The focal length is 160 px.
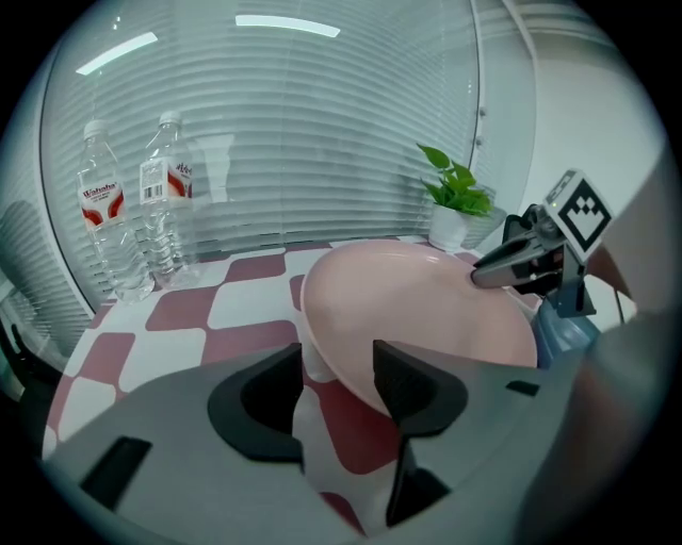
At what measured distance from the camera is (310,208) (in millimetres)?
294

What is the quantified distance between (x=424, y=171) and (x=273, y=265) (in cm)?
42.2

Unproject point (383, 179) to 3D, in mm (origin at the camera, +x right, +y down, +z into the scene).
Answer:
(97, -197, 321)

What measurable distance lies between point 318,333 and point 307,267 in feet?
0.43

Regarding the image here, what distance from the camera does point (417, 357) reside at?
67mm

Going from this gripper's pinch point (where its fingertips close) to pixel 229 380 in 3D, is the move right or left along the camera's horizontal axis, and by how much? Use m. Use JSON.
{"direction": "left", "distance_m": 0.051}

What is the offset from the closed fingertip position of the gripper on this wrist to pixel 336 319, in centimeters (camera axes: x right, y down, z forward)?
(-1.1, -0.6, 3.1)

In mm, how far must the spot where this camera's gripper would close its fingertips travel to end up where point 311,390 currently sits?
45

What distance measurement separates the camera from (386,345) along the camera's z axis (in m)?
0.09

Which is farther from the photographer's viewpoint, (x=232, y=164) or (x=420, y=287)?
(x=232, y=164)

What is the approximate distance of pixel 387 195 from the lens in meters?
0.35

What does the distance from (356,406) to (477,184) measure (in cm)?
74.3

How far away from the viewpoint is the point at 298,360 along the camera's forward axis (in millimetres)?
86

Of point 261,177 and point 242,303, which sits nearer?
point 242,303

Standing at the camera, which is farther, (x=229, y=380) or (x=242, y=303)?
(x=242, y=303)

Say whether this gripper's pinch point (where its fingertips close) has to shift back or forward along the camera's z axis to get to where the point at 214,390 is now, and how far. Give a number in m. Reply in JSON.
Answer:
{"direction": "back", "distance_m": 0.069}

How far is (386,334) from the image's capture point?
13.0 centimetres

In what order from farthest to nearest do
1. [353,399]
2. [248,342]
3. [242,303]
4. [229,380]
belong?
[242,303]
[248,342]
[353,399]
[229,380]

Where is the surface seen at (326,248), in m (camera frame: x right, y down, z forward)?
(-0.023, -0.036, 0.290)

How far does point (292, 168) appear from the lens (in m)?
0.24

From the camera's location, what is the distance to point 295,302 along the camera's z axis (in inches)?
6.64

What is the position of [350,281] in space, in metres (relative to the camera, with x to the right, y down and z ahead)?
(0.013, 0.016, 0.188)

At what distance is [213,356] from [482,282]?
1.011 feet

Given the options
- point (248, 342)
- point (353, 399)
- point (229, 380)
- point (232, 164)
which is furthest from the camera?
point (232, 164)

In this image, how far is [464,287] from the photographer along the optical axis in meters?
0.19

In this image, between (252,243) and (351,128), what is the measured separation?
0.28m

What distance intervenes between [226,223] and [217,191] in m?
0.06
